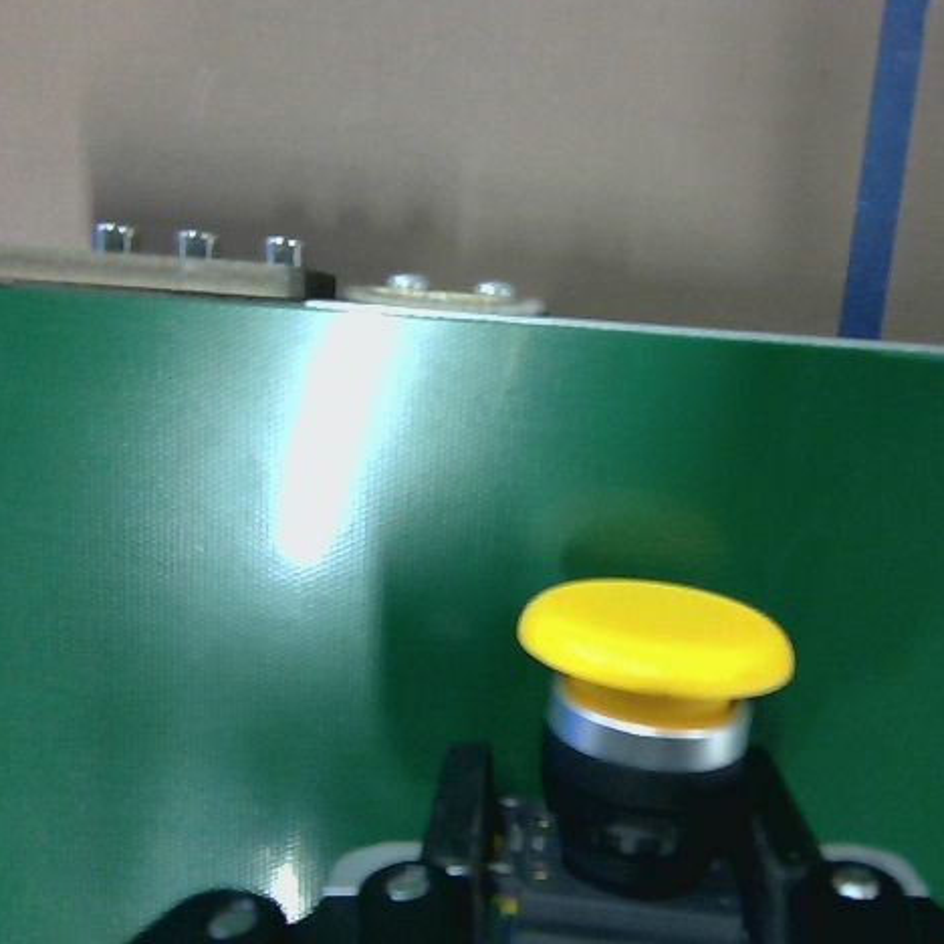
Tell me the distance from the camera to the yellow button at <656, 640>. Measure in inches. Tell me briefly.
Answer:
I'd estimate 5.4 in.
What's the real length of the yellow button at <656, 640>, longest dimension (inches)? Tell me briefly.
Answer:
Around 1.6 in, longest side.
